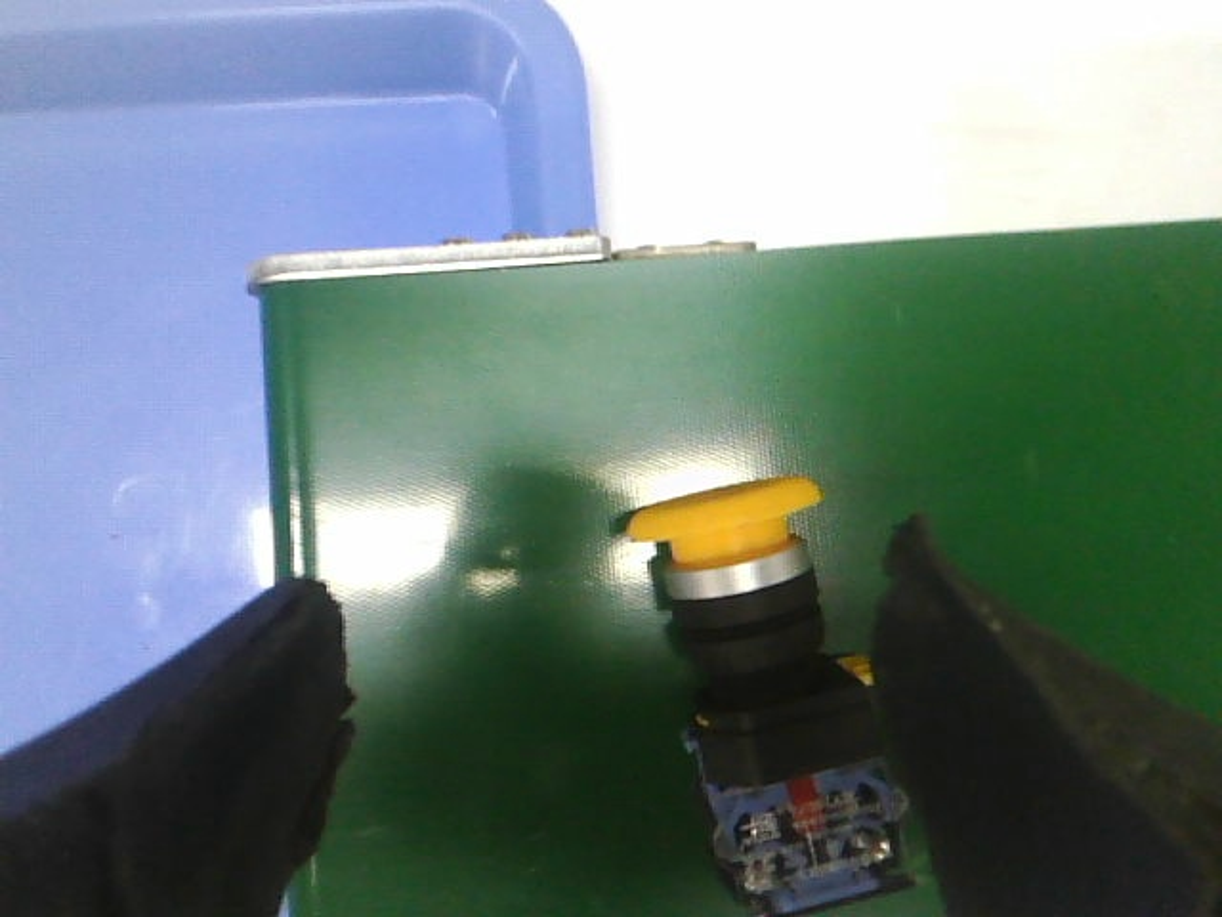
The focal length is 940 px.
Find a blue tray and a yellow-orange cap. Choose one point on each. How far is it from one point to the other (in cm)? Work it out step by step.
Blue tray: pixel (184, 142), depth: about 26.5 cm
Yellow-orange cap: pixel (736, 524), depth: about 18.4 cm
Gap across the image: about 17.4 cm
Depth gap = 26.5 - 18.4 = 8.1 cm
Distance = sqrt(gap across the image^2 + depth gap^2) = sqrt(17.4^2 + 8.1^2) = 19.2 cm
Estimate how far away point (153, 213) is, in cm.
26.4
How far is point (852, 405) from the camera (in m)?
0.20
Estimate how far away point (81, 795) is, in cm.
6.7
